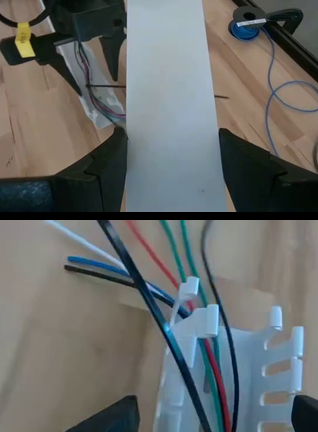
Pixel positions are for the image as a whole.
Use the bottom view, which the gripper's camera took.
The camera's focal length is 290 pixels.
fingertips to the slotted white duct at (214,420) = 30 millimeters
